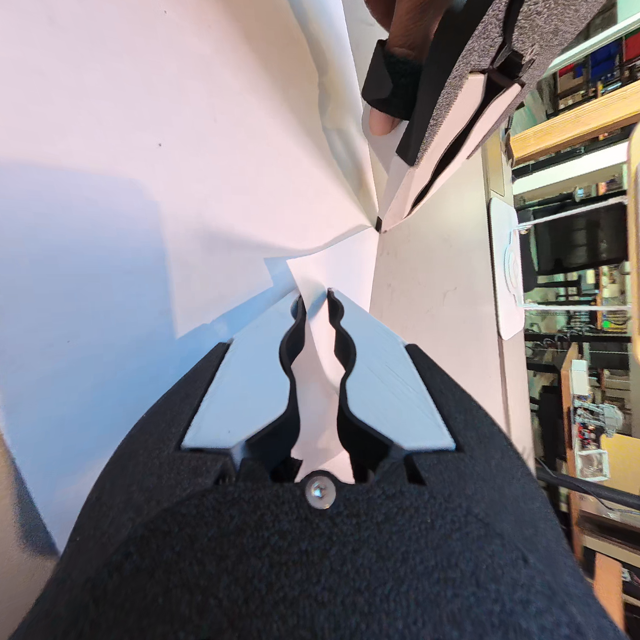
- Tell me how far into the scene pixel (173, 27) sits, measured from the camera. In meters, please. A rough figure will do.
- Pixel (173, 27) sits about 0.11m away.
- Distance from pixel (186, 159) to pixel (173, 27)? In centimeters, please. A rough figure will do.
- Straight line: 5cm.
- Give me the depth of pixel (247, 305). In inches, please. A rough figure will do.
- 5in or so.
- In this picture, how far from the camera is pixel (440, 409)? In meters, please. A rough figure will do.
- About 0.07m.
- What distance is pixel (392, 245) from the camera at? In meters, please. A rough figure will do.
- It's roughly 0.22m from the lens.
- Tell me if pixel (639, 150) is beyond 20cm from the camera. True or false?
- true
